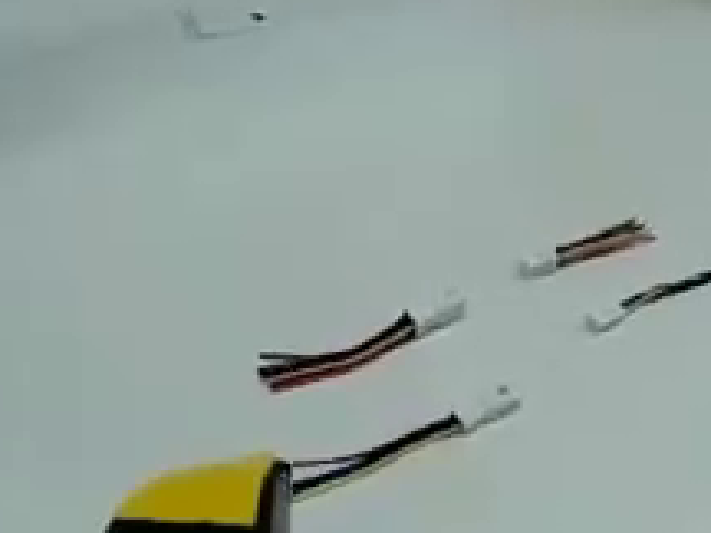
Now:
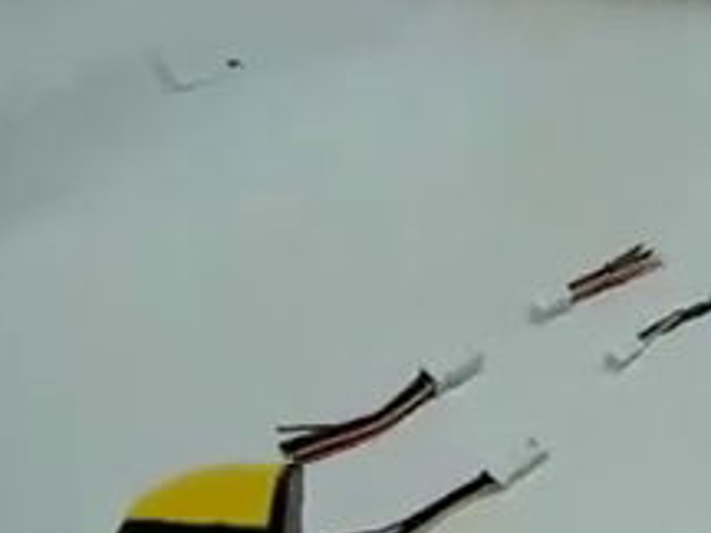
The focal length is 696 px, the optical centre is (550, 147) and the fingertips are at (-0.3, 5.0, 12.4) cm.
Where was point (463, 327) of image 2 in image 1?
[447, 274]
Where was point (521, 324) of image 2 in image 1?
[508, 277]
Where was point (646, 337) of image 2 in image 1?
[629, 305]
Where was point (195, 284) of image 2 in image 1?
[197, 219]
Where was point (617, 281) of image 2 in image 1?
[606, 250]
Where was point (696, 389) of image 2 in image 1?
[678, 360]
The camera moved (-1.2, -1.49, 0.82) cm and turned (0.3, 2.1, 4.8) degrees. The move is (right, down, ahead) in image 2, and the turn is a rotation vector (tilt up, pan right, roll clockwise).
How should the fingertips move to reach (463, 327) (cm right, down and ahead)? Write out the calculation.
Same point in image 1: (447, 274)
Lens distortion: small
With the camera's turn undone = (447, 274) rotated by (-0.3, -2.1, -4.8) degrees = (432, 288)
Parallax in y = 288 - 327 = -39 px
Pixels from centre = 288 - 147 = 141 px
Depth = (focal length × move down - pixels from centre × move ahead) / parallax = (696 × (-1.49) - 141 × 0.82) / (-39) = (-1037.04 - 115.62) / (-39) = -1152.66 / (-39) = 29.6 cm
Right of the camera ≈ -3.9 cm
Down from the camera ≈ 7.9 cm
From the fingertips = (right, down, depth) - fingertips = (-3.9, 7.9, 29.6) - (-0.3, 5.0, 12.4) = (-3.6, 2.9, 17.2) cm
If I closed now, would that point be between the fingertips? no
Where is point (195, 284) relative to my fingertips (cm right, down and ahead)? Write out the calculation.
Same point in image 1: (197, 219)
Lens distortion: too large to triangulate
Depth by eye ≈ 30.6 cm
Right of the camera ≈ -17.5 cm
Down from the camera ≈ 6.7 cm
From the fingertips = (right, down, depth) - fingertips = (-17.5, 6.7, 30.6) - (-0.3, 5.0, 12.4) = (-17.2, 1.7, 18.2) cm
If I closed now, would that point be between the fingertips? no
